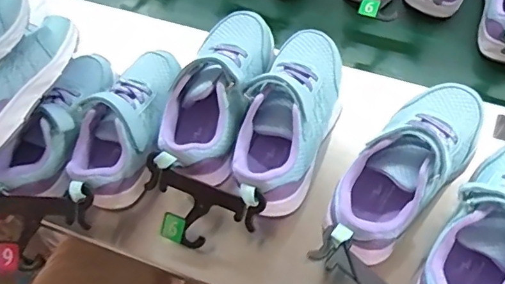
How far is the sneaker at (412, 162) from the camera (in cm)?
39.0
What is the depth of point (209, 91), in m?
0.404
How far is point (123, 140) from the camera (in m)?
0.405
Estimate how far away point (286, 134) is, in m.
0.395
